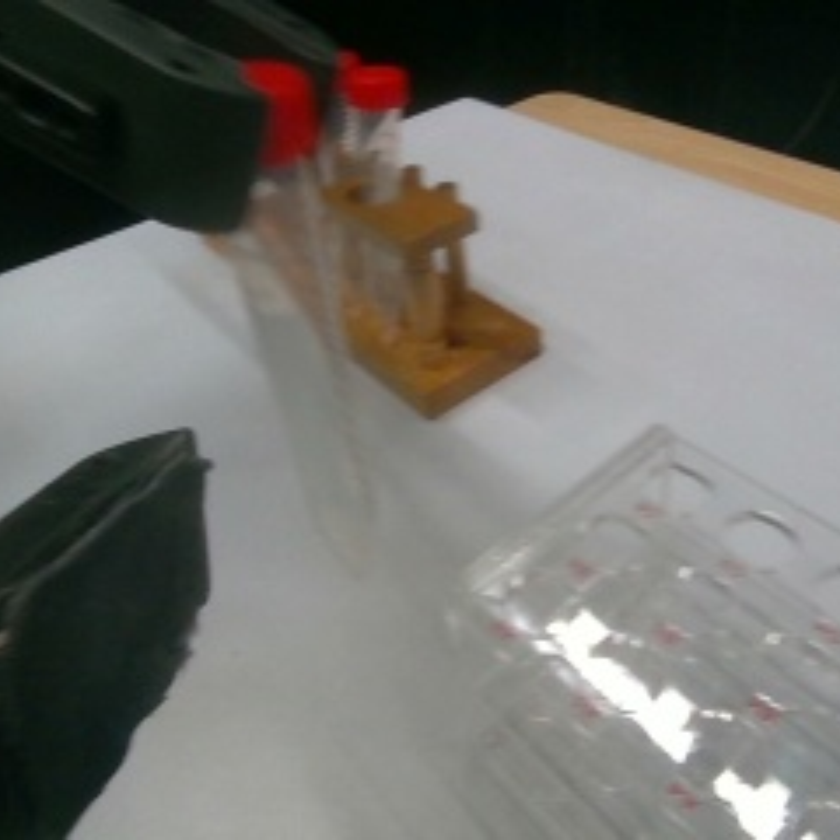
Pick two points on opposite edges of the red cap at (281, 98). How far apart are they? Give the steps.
True size ≈ 1.5 cm
Edge pixels: (273, 62), (296, 160)
Size in the image = √((296 − 273)² + (160 − 62)²) = 101 px
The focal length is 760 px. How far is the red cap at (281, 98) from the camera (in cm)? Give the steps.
Distance = focal length × true size ÷ size in the image = 760 × 1.5 ÷ 101 = 11.3 cm
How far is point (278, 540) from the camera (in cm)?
28.6
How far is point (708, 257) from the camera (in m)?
0.405
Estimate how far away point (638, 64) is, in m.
1.602
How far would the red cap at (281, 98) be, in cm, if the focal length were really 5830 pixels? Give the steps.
Distance = focal length × true size ÷ size in the image = 5830 × 1.5 ÷ 101 = 86.6 cm
